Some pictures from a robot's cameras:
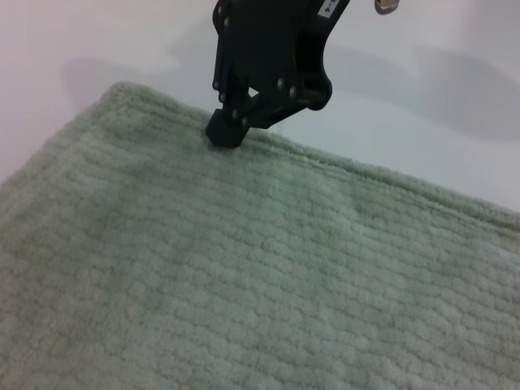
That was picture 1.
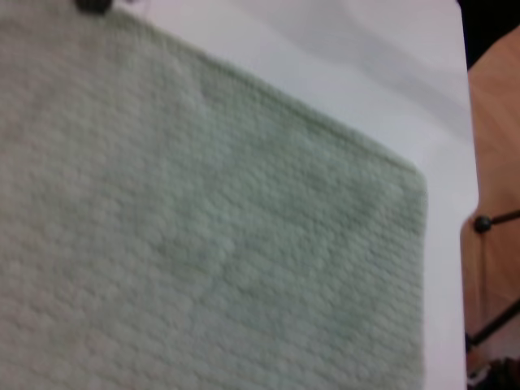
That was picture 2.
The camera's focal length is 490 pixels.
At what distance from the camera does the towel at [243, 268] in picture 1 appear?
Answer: approximately 25 cm
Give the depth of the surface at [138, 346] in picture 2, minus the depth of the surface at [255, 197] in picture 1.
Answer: -5 cm
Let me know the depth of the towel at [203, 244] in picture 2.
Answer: approximately 28 cm
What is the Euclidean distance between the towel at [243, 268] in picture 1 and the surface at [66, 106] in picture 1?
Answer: approximately 17 cm
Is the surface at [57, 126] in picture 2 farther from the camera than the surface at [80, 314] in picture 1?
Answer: yes
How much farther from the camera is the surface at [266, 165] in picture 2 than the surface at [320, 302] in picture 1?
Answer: 9 cm
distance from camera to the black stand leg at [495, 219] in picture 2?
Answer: approximately 158 cm
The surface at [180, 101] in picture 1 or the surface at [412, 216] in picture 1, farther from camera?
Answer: the surface at [180, 101] in picture 1
